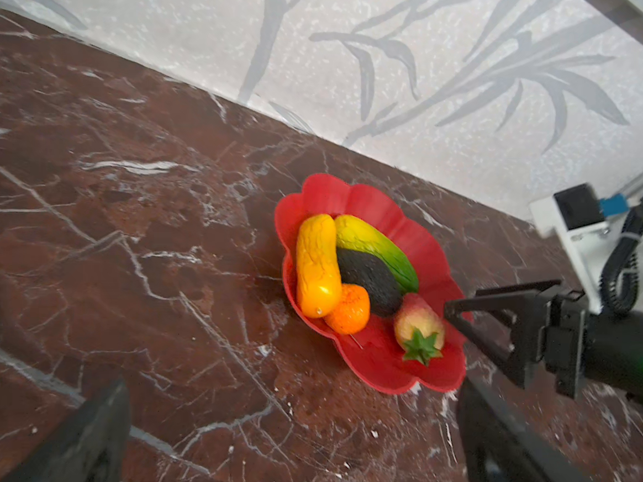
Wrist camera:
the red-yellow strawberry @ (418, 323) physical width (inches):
2.0
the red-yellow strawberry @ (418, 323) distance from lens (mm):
379
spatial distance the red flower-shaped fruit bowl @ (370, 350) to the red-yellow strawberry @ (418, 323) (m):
0.058
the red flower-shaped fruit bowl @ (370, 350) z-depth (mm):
393
